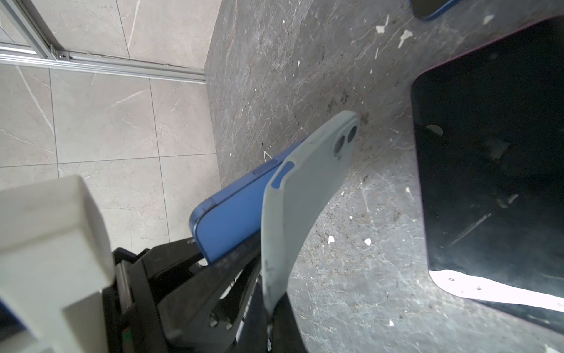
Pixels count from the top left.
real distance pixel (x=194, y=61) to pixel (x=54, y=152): 19.2 inches
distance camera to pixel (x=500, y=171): 4.4 inches
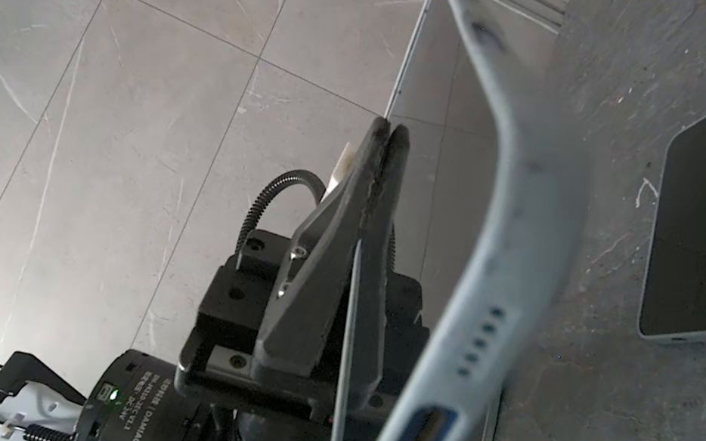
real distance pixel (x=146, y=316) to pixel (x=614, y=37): 28.2 inches
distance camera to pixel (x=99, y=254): 30.4 inches
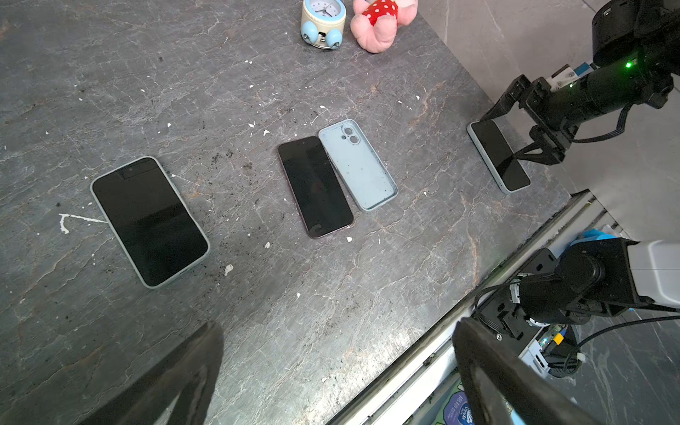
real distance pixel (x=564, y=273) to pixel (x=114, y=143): 23.2 inches
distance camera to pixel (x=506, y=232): 16.2 inches
